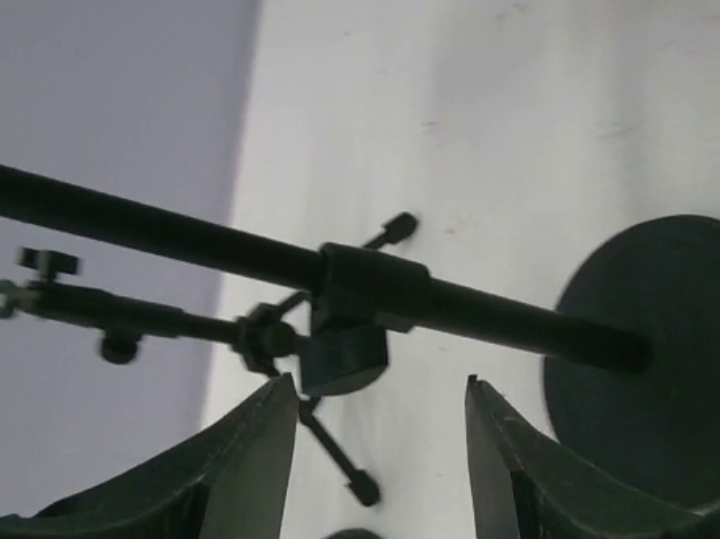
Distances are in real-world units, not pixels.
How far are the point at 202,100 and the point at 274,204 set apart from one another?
7.41 inches

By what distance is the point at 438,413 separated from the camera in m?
0.348

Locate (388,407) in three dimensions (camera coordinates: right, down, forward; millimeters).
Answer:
(18, 88, 386)

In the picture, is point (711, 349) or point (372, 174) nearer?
point (711, 349)

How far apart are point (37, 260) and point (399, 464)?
0.227m

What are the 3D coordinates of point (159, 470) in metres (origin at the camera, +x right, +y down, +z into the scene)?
(-0.030, 0.030, 0.092)

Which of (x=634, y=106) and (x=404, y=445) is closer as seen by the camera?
(x=634, y=106)

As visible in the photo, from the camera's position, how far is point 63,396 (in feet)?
1.876

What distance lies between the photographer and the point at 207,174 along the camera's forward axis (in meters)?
0.691

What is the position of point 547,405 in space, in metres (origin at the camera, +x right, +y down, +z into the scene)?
(0.082, 0.060, 0.262)

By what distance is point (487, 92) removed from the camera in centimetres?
38.0

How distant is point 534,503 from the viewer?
0.247ft

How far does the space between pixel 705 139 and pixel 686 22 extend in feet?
0.199

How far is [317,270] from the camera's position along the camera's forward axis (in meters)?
0.177

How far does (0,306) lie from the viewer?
321 mm

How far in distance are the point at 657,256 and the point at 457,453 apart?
153 millimetres

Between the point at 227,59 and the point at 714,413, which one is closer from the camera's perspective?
the point at 714,413

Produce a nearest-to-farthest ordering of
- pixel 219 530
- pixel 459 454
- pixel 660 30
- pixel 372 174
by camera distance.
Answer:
pixel 219 530
pixel 660 30
pixel 459 454
pixel 372 174

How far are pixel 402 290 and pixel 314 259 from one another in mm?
27

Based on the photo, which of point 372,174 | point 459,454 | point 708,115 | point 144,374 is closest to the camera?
point 708,115

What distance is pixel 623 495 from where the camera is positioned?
77 millimetres

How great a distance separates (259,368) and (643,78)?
10.29 inches

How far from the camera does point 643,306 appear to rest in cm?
23.8
